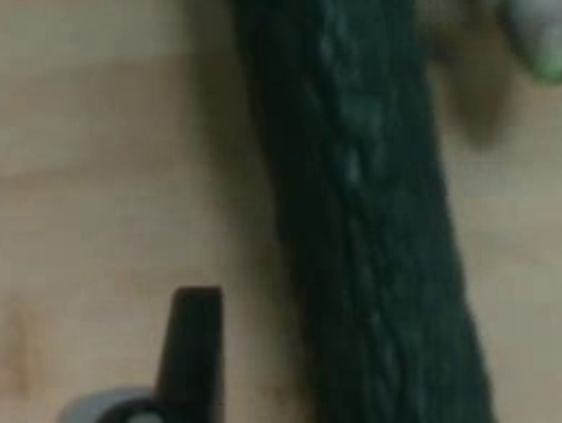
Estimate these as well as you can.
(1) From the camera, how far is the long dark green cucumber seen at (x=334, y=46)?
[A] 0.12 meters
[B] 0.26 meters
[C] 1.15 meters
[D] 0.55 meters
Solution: [B] 0.26 meters
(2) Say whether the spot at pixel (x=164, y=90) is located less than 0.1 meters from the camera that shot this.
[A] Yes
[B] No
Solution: [B] No
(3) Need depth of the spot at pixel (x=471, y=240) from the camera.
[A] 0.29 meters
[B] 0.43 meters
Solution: [A] 0.29 meters
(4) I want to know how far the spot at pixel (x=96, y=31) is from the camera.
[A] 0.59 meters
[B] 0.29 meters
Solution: [B] 0.29 meters
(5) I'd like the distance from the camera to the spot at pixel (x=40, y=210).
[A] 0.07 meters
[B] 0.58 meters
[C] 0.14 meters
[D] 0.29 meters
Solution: [D] 0.29 meters
